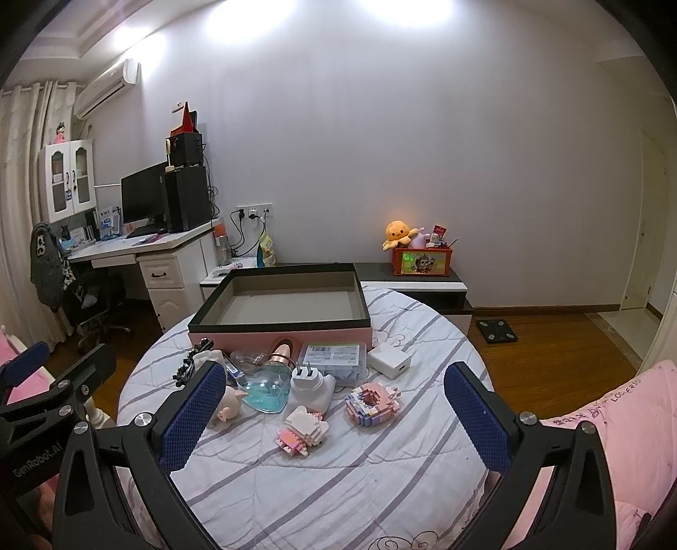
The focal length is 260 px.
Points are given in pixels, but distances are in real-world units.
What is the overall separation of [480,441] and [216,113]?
1881mm

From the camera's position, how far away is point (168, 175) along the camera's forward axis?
114.1 centimetres

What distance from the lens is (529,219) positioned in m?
1.376

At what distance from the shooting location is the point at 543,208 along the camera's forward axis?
1.322 metres

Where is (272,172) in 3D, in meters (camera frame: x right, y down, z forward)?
(-0.368, -0.715, 1.441)

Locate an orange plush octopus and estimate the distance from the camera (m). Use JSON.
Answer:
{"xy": [397, 234], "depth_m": 1.369}

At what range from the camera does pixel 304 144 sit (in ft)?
4.449

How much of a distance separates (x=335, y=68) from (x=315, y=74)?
0.421 ft

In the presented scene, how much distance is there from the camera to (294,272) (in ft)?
1.868

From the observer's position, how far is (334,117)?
4.178 feet

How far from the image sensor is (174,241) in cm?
112.5

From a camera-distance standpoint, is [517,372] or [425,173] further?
[425,173]

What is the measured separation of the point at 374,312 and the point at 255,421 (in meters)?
0.292

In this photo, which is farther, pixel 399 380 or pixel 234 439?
pixel 399 380

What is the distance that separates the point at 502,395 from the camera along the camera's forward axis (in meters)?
1.036

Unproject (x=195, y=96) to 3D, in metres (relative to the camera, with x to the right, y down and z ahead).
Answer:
(-0.939, -1.320, 1.217)

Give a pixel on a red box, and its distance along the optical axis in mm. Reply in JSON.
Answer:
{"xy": [421, 261], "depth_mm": 1377}

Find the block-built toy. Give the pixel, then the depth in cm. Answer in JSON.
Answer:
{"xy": [372, 401], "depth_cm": 27.7}

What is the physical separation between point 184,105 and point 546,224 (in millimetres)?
2492

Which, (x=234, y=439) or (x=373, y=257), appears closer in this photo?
(x=234, y=439)
